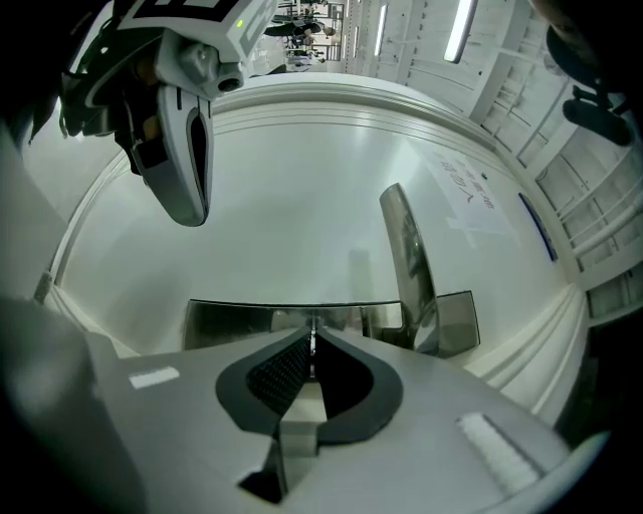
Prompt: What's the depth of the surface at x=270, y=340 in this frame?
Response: Around 0.084 meters.

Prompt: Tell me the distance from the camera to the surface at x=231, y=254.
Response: Around 0.156 meters.

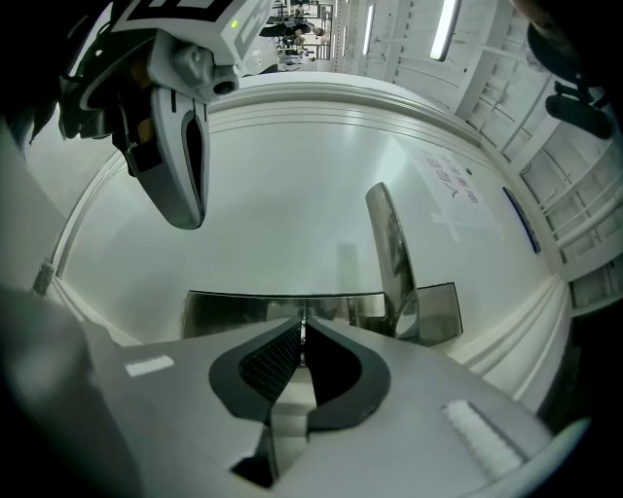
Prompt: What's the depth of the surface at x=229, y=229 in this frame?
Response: Around 0.173 meters.

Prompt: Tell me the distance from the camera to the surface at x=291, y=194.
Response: Around 0.203 meters.

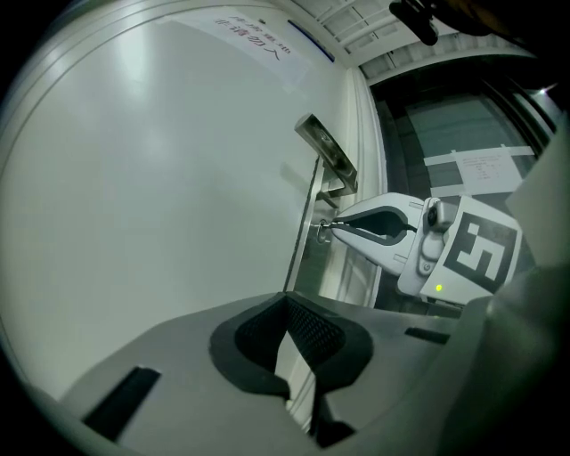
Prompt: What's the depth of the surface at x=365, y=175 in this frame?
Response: Around 0.276 meters.

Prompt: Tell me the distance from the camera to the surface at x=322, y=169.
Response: Around 0.215 meters.

